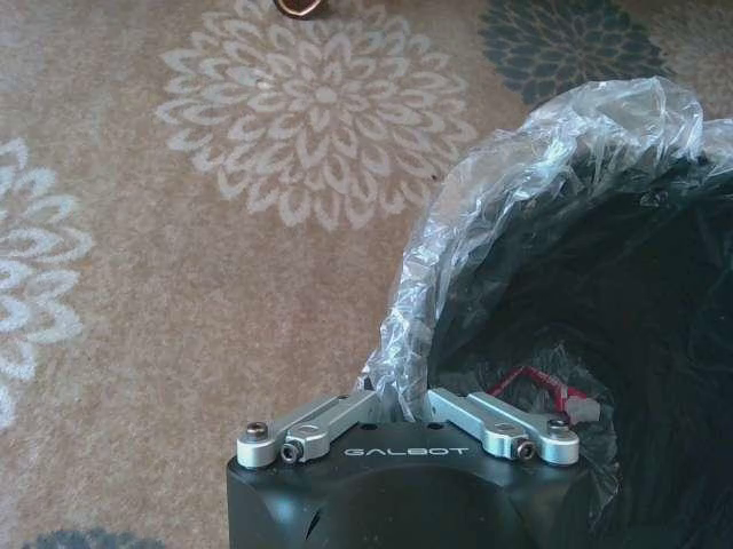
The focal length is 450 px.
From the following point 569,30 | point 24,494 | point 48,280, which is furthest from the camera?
point 569,30

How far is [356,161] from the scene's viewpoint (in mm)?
628

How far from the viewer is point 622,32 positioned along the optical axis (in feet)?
2.797

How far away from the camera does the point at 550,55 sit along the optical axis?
79.0 centimetres

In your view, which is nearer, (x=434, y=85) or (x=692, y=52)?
(x=434, y=85)

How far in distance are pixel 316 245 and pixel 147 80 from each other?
33.4 centimetres

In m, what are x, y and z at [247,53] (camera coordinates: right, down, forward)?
(-0.178, -0.339, 0.664)

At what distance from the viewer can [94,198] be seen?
0.536m

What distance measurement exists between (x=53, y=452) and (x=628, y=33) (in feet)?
3.640

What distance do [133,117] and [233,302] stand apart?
0.292 metres

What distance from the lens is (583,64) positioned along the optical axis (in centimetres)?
79.7

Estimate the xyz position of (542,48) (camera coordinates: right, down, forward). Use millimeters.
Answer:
(308, -413, 793)

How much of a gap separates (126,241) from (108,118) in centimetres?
18.3

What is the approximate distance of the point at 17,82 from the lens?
574mm

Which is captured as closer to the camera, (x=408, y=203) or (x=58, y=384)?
(x=58, y=384)

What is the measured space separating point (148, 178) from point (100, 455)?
0.322 metres

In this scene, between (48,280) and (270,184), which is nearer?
(48,280)

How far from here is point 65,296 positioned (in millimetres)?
489

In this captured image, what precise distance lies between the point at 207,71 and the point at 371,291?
396mm

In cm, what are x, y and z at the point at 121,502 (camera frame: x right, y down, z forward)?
(-23.6, 21.2, 42.8)

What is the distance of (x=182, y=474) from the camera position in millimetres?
447

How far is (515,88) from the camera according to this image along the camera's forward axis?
74.2 centimetres

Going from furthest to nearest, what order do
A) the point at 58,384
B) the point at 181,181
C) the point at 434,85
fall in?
the point at 434,85
the point at 181,181
the point at 58,384
